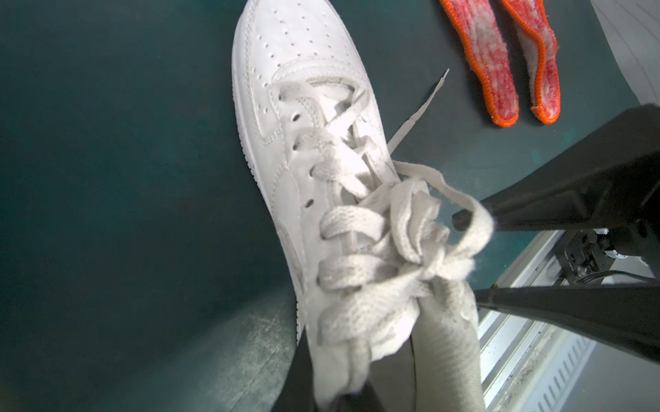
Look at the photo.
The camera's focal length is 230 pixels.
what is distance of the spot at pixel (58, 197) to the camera 12.6 cm
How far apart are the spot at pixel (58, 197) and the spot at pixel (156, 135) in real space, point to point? 5.7 cm
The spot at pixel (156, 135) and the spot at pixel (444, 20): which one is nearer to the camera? the spot at pixel (156, 135)
